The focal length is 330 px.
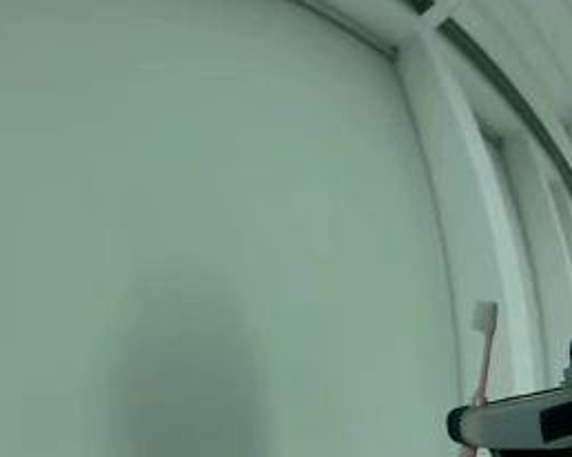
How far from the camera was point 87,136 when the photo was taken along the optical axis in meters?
0.55

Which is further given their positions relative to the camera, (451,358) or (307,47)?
(307,47)

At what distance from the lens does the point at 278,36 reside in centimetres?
106.3

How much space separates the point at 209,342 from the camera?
1.681ft

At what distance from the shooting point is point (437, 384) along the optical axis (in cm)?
85.8

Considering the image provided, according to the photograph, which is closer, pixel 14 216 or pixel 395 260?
pixel 14 216

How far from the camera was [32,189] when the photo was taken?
1.466 feet

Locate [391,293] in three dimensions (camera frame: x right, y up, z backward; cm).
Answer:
(27.1, -15.6, -85.7)

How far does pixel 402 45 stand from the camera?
1536 millimetres

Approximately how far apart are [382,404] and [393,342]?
0.16m

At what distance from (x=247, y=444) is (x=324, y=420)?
0.594 feet

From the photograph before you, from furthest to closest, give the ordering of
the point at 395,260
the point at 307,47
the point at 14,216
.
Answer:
the point at 307,47
the point at 395,260
the point at 14,216

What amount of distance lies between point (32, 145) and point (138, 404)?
18.46 inches

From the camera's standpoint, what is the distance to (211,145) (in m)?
0.70

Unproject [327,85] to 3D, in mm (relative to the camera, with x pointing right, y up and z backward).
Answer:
(134, 445, -1087)

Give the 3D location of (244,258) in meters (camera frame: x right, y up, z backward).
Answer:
(-0.075, -0.054, -0.626)

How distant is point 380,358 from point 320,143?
55.8cm

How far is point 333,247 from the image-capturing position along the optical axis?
78.6cm

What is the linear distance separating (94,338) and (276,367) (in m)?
0.32

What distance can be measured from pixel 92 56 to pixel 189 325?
1.949 ft

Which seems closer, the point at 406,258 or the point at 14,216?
the point at 14,216

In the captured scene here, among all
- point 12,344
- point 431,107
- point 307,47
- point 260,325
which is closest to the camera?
point 12,344

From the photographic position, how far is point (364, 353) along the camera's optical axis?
0.72 m
